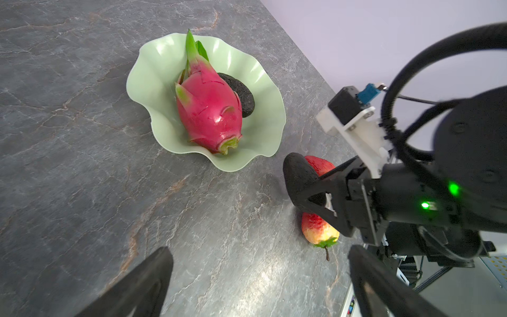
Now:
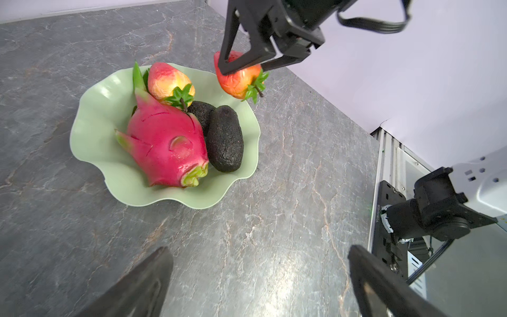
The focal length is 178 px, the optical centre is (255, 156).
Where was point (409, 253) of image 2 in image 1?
[398, 269]
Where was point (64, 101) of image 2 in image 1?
[118, 50]
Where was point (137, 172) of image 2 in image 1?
[173, 127]
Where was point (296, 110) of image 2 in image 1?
[318, 112]
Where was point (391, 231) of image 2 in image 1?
[386, 244]
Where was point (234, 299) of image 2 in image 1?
[235, 260]
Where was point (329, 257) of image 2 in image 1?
[324, 250]
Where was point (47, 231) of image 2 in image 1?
[91, 156]
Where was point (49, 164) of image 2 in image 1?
[99, 101]
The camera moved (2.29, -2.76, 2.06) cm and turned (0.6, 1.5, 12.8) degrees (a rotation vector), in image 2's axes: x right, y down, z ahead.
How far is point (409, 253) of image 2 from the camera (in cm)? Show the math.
In image 1: (398, 269)
Lens distortion: small, but non-square pixels can throw off triangulation
Depth by eye ≈ 35.6 cm
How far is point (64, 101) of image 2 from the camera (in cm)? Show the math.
In image 1: (118, 50)
Lens distortion: small, but non-square pixels can throw off triangulation
Depth by eye ≈ 26.2 cm
